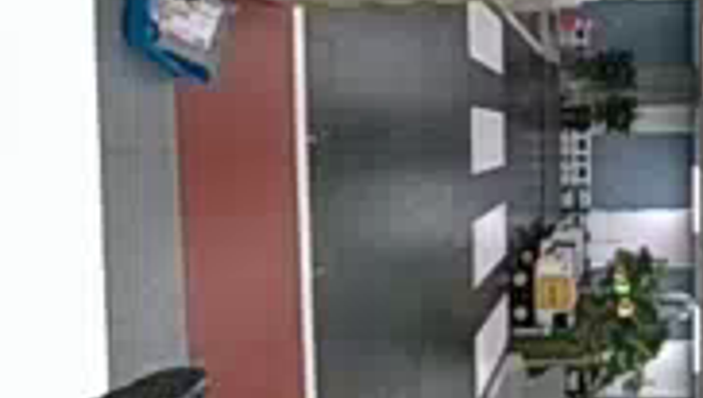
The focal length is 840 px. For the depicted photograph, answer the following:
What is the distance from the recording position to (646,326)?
915.6 centimetres

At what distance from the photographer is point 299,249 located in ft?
10.48

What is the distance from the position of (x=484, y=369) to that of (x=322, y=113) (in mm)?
4517

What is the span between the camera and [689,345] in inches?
438.92

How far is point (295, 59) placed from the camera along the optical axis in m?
3.17

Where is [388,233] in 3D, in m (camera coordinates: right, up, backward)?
(0.207, -0.180, -4.418)

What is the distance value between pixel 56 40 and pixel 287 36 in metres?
2.55

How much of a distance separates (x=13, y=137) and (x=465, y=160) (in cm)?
616.3

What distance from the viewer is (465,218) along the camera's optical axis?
658.2 cm

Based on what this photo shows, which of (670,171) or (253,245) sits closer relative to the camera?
(253,245)

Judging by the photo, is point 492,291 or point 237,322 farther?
point 492,291

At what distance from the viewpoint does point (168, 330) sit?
230.7cm

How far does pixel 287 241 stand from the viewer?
3.09 metres

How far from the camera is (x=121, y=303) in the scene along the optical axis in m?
2.11

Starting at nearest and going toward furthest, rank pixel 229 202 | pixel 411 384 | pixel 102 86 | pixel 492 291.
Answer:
pixel 102 86, pixel 229 202, pixel 411 384, pixel 492 291

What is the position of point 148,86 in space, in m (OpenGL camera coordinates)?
(-0.488, 0.281, -2.231)

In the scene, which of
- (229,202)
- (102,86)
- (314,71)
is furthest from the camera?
(314,71)

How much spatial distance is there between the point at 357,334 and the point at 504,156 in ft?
17.03

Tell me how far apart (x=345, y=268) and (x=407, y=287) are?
1.12 meters

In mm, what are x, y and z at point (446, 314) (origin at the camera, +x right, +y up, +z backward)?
(666, -799, -5786)

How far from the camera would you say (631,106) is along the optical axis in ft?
39.70

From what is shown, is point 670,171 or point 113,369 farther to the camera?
point 670,171

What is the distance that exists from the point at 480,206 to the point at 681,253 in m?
6.03
